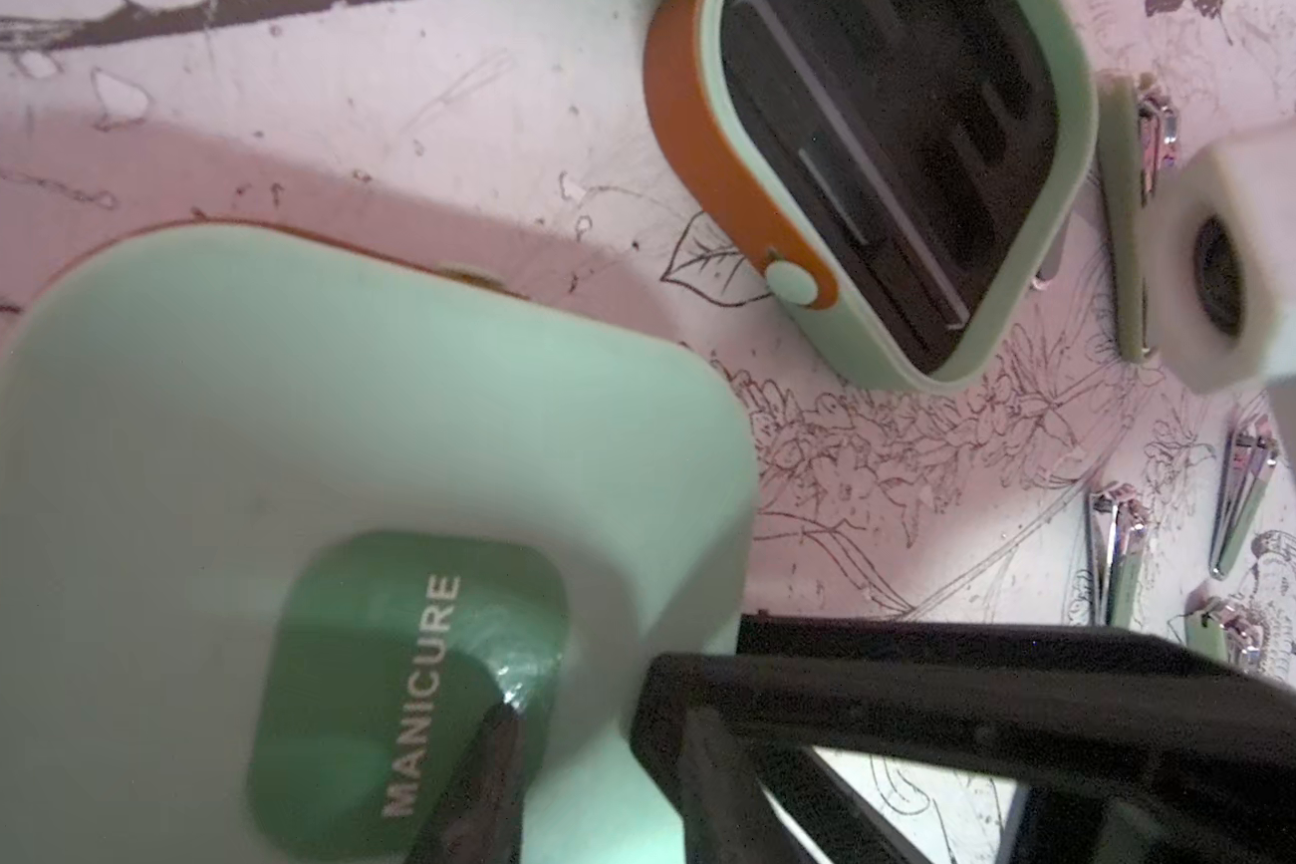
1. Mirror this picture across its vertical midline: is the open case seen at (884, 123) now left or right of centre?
Left
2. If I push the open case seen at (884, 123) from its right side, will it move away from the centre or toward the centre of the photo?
Toward the centre
